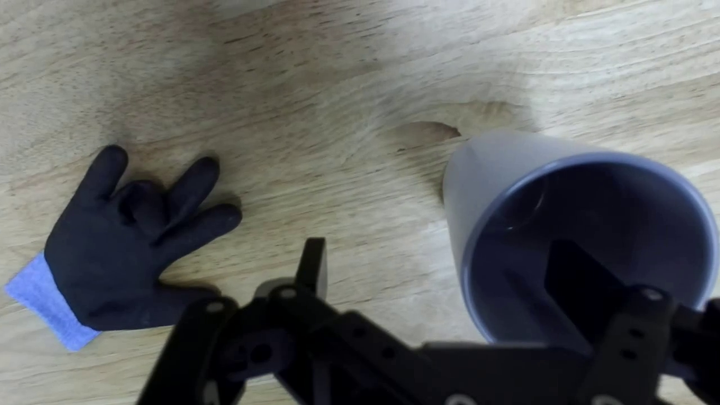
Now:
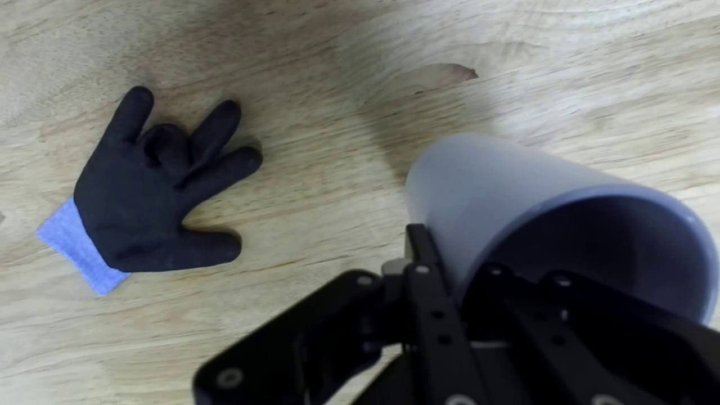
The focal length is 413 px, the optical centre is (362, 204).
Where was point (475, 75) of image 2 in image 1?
[457, 134]
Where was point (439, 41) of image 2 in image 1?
[421, 100]
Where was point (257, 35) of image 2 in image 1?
[236, 92]
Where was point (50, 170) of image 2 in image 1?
[21, 224]
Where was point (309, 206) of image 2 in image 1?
[290, 260]
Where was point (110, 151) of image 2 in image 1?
[83, 208]
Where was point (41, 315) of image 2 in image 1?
[10, 371]
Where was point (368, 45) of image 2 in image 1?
[350, 103]
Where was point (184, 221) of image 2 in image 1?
[161, 276]
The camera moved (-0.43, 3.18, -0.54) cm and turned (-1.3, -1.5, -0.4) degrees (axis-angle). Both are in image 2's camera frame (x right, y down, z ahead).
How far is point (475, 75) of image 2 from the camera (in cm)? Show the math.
In image 1: (457, 134)
Lens distortion: small
Corrected for the turn = (457, 134) rotated by (1.3, 1.5, 0.4) degrees = (469, 125)
Disparity in y = 125 - 75 = 50 px
Pixels from centre = 125 - 204 = -79 px
Depth = (focal length * move down - pixels from centre * move ahead) / disparity = (413 * 3.18 - (-79) * (-0.54)) / 50 = (1313.34 - 42.66) / 50 = 1270.68 / 50 = 25.4 cm
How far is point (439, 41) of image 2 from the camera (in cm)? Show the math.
In image 1: (421, 100)
Lens distortion: small
Corrected for the turn = (421, 100) rotated by (1.3, 1.5, 0.4) degrees = (433, 90)
Disparity in y = 90 - 41 = 49 px
Pixels from centre = 90 - 204 = -114 px
Depth = (focal length * move down - pixels from centre * move ahead) / disparity = (413 * 3.18 - (-114) * (-0.54)) / 49 = (1313.34 - 61.56) / 49 = 1251.78 / 49 = 25.5 cm
